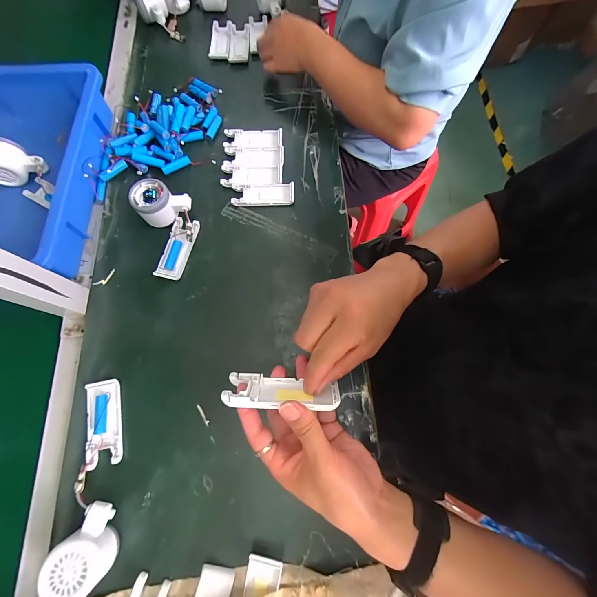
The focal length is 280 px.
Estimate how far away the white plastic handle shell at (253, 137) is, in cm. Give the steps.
Edges: (224, 135), (282, 134)
Physical span ~ 10.4 cm
Span in the image = sqrt((282 - 224)**2 + (135 - 134)**2) = 58 px
Distance from the camera = focal length * physical span / span in the image = 280 * 10.4 / 58 = 50.2 cm
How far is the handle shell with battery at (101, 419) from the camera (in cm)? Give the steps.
Edges: (93, 382), (93, 470)
Physical span ~ 11.5 cm
Span in the image = 470 - 382 = 88 px
Distance from the camera = focal length * physical span / span in the image = 280 * 11.5 / 88 = 36.6 cm
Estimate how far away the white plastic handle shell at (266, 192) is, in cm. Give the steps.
Edges: (231, 199), (294, 195)
Physical span ~ 10.7 cm
Span in the image = sqrt((294 - 231)**2 + (199 - 195)**2) = 63 px
Distance from the camera = focal length * physical span / span in the image = 280 * 10.7 / 63 = 47.6 cm
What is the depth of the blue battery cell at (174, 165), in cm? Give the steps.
Edges: (162, 172), (189, 158)
Physical span ~ 5.3 cm
Span in the image = sqrt((189 - 162)**2 + (172 - 158)**2) = 30 px
Distance from the camera = focal length * physical span / span in the image = 280 * 5.3 / 30 = 49.5 cm
